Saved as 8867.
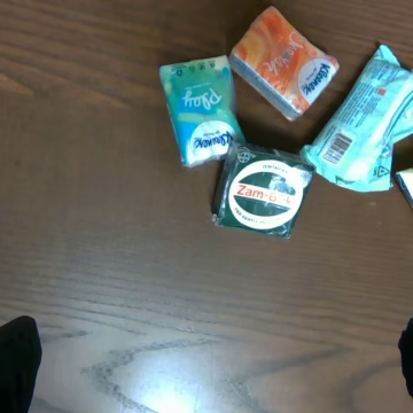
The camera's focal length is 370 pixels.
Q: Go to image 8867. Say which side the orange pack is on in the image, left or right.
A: Right.
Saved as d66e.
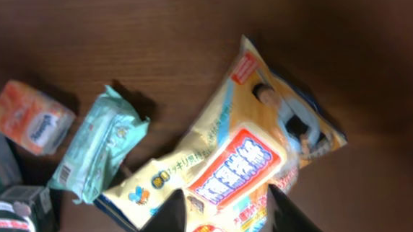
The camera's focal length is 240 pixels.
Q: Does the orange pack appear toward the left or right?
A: Left.
